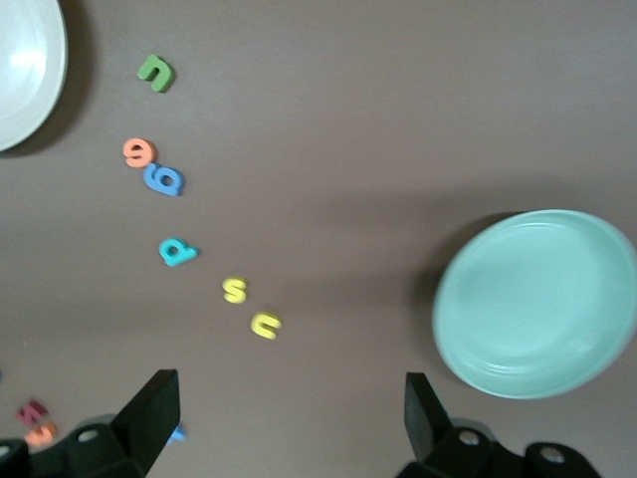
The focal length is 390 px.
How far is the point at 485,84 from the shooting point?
33.9 cm

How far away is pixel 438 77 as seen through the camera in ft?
1.108

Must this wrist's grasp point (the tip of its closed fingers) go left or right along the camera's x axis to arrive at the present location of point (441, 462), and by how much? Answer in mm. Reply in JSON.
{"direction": "right", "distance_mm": 41}

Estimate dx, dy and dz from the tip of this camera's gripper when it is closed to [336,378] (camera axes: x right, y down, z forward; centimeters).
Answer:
(2.8, 9.0, 25.3)

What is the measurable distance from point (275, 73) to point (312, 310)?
0.228 meters

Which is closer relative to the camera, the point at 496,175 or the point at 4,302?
the point at 496,175

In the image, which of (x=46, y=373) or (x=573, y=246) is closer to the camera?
(x=573, y=246)

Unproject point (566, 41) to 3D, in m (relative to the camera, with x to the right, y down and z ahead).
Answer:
(0.213, -0.173, 0.330)

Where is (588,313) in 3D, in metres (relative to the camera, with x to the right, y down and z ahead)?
(0.273, 0.074, 0.389)

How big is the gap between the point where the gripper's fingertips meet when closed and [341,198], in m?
0.227

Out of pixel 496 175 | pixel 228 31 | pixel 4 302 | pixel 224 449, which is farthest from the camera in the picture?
pixel 224 449

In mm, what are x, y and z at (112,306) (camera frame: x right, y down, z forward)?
(-214, 68, 394)

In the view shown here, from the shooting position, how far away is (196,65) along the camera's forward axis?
335mm

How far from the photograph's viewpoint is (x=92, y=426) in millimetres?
108

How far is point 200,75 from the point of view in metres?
0.337

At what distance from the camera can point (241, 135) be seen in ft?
1.150

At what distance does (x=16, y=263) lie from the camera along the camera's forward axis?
381 millimetres

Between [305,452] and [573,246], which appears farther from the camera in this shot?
[305,452]

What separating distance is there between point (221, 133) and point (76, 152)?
137 mm

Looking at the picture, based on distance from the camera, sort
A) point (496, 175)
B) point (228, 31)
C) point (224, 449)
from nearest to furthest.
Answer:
point (228, 31), point (496, 175), point (224, 449)

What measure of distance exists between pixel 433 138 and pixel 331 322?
0.673ft

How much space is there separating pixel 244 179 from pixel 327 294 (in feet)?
0.458

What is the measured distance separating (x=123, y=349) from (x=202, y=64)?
29.8cm

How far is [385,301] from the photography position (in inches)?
15.45

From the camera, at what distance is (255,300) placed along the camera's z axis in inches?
15.46

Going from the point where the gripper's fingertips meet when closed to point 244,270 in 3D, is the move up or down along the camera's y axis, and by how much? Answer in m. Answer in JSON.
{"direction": "up", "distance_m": 0.030}

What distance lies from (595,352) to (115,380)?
19.98 inches
